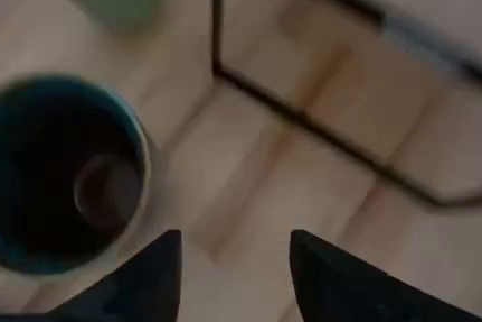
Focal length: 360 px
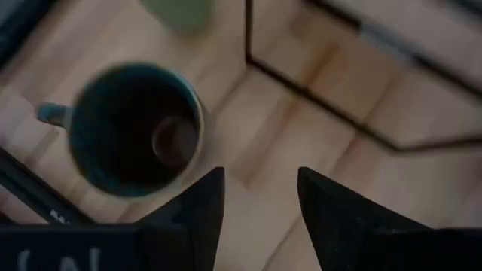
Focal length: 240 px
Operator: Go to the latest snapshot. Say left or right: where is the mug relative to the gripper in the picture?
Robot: left
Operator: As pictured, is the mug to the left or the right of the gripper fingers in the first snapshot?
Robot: left
